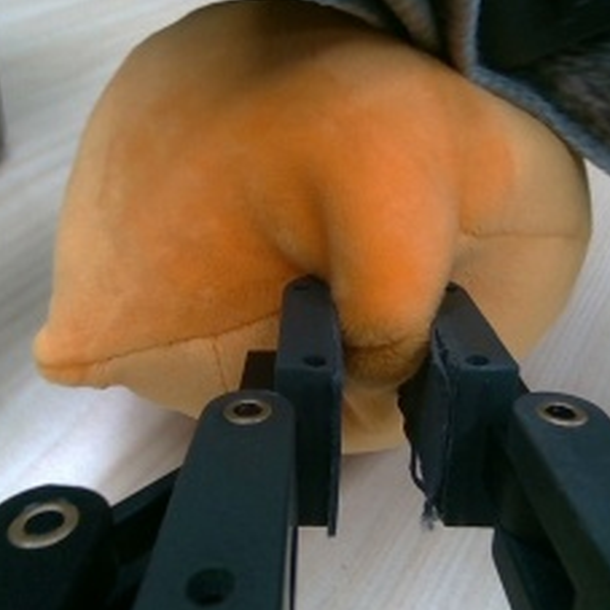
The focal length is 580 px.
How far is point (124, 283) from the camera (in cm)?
11.0
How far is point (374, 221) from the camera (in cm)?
8.7
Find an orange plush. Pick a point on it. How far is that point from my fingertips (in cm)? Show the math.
Where the fingertips would meet: pixel (372, 326), depth ≈ 11.2 cm
Orange plush: pixel (296, 151), depth ≈ 9.0 cm
Forward = object depth - fingertip depth = 9.0 - 11.2 = -2.2 cm
Right of the fingertips ≈ -1.4 cm
Down from the fingertips ≈ -2.8 cm
Total distance = √(forward² + right² + down²) = √((-2.2)² + (-1.4)² + (-2.8)²) = 3.8 cm
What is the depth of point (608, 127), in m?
0.11
